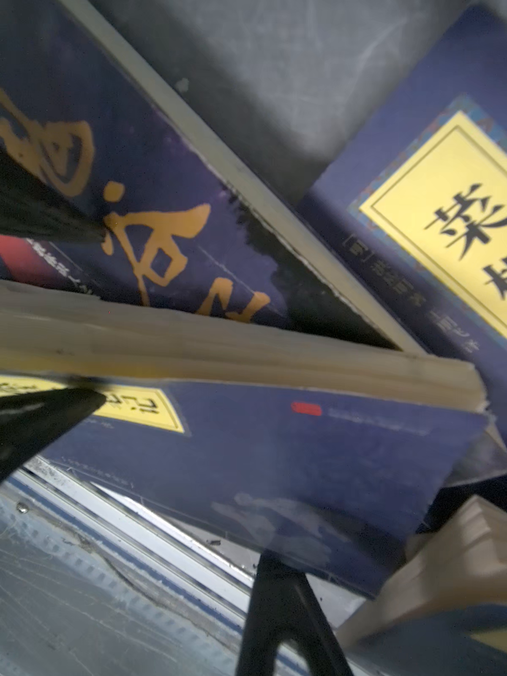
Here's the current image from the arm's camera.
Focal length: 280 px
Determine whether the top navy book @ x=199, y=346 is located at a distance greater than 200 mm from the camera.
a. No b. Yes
a. No
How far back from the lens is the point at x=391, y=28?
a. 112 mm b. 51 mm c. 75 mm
c. 75 mm
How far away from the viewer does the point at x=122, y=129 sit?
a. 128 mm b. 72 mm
b. 72 mm
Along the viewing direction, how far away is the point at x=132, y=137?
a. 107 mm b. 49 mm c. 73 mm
c. 73 mm
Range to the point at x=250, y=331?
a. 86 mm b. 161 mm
a. 86 mm
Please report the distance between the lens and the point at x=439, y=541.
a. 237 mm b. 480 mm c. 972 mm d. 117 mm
d. 117 mm
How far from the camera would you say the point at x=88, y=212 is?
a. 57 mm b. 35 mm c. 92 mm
c. 92 mm
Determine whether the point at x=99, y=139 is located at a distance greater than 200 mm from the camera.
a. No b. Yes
a. No
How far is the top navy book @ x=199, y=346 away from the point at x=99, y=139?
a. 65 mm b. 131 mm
a. 65 mm
